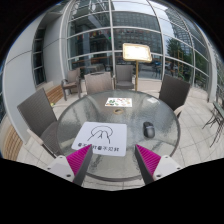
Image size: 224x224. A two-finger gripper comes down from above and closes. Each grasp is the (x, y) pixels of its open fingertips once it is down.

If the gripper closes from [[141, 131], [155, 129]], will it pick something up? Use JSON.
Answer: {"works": true}

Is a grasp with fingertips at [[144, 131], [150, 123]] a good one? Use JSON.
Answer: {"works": false, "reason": "finger_hits_object"}

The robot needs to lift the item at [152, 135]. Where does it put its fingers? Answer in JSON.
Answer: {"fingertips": [[140, 130], [155, 130]]}

